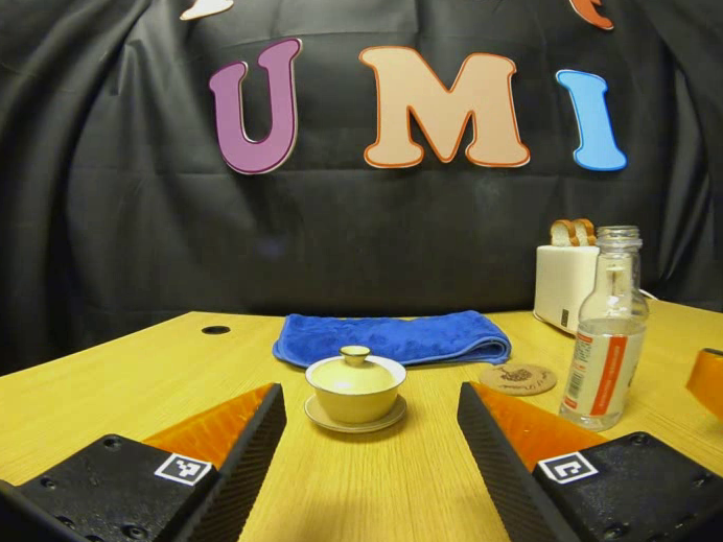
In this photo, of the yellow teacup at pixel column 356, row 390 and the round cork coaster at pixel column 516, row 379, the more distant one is the round cork coaster.
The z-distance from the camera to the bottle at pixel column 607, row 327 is 7.5 inches.
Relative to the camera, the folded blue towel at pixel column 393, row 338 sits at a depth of 17.9 inches.
